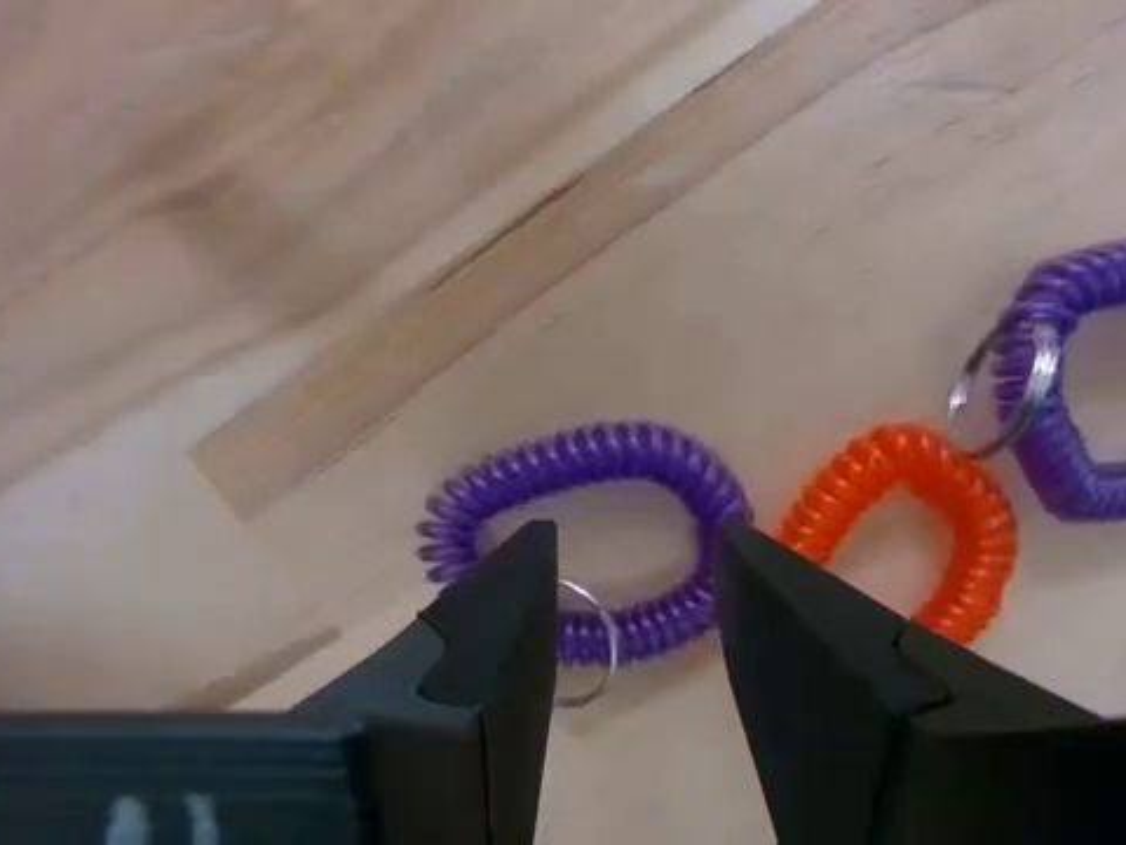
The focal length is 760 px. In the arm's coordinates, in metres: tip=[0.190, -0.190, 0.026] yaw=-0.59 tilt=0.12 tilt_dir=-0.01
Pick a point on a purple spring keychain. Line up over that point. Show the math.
Purple spring keychain: at (1117, 273)
Going straight down, the gripper lands at: (618, 490)
Gap right in the picture: about 0.084 m
Gap up in the picture: about 0.038 m
Picture right, in the arm's axes = (cos(yaw), sin(yaw)) = (cos(-0.59), sin(-0.59)) = (0.831, -0.556)
Picture up, in the arm's axes = (-sin(yaw), cos(yaw)) = (0.556, 0.831)
Move = gap right * picture right + gap up * picture up = 0.084 * (0.831, -0.556) + 0.038 * (0.556, 0.831) = (0.091, -0.015) m
New position = tip + move = (0.190, -0.190) + (0.091, -0.015) = (0.281, -0.205) m
Distance to move = sqrt(0.091^2 + (-0.015)^2) = 0.092 m
Lined up before moving (within 0.02 m)? 0.092 >= 0.02, so no
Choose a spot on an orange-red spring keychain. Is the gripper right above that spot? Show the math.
Orange-red spring keychain: at (904, 456)
Going straight down, the gripper lands at: (618, 490)
Gap right in the picture: about 0.050 m
Gap up in the picture: about 0.007 m
Picture right, in the arm's axes = (cos(yaw), sin(yaw)) = (cos(-0.59), sin(-0.59)) = (0.831, -0.556)
Picture up, in the arm's axes = (-sin(yaw), cos(yaw)) = (0.556, 0.831)
Move = gap right * picture right + gap up * picture up = 0.050 * (0.831, -0.556) + 0.007 * (0.556, 0.831) = (0.045, -0.022) m
New position = tip + move = (0.190, -0.190) + (0.045, -0.022) = (0.235, -0.212) m
Distance to move = sqrt(0.045^2 + (-0.022)^2) = 0.050 m
Lined up (within 0.02 m)? 0.050 >= 0.02, so no
